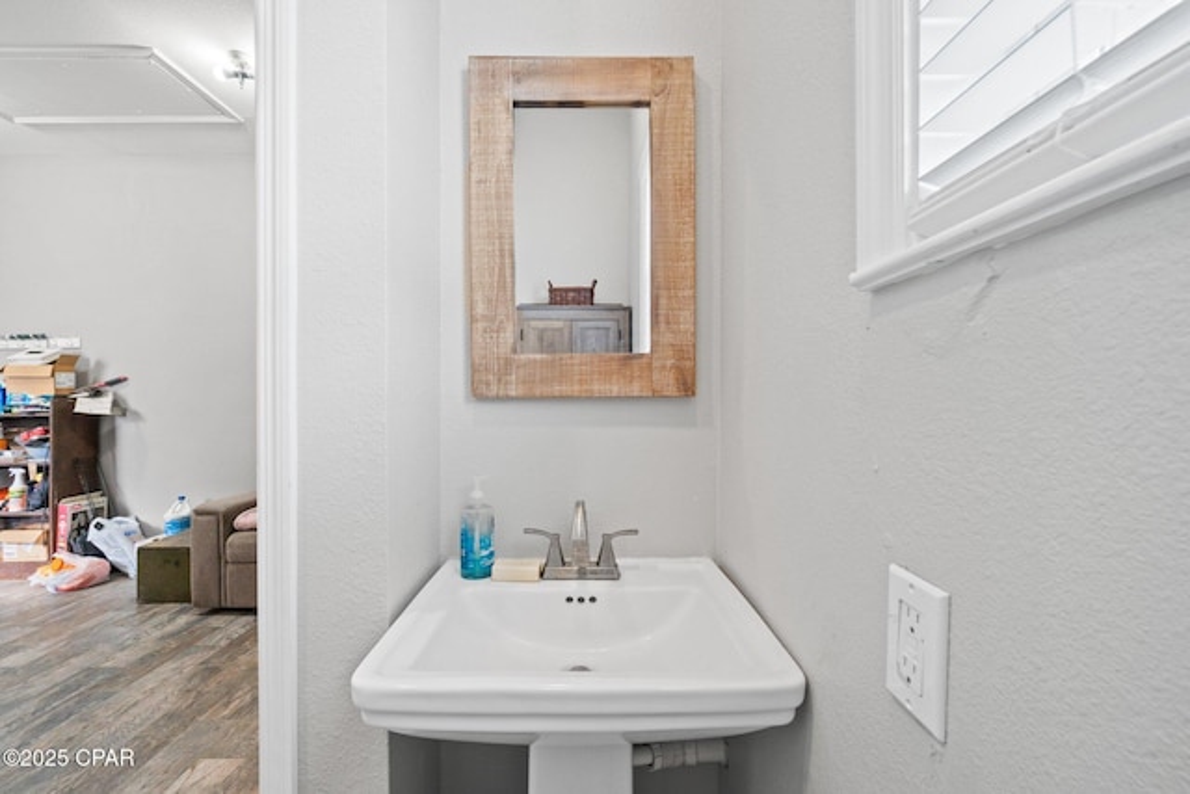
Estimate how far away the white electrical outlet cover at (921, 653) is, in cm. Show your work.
Edge pixels: (891, 564), (943, 743)
Actual span ≈ 16.2 cm
Span in pixels = sqrt((943 - 891)^2 + (743 - 564)^2) = 186 px
Focal length ≈ 620 px
Depth = focal length * actual span / span in pixels = 620 * 16.2 / 186 = 54.0 cm
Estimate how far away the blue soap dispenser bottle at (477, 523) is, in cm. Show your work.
Edge pixels: (477, 479), (477, 579)
Actual span ≈ 20.7 cm
Span in pixels = 579 - 479 = 100 px
Depth = focal length * actual span / span in pixels = 620 * 20.7 / 100 = 128.3 cm
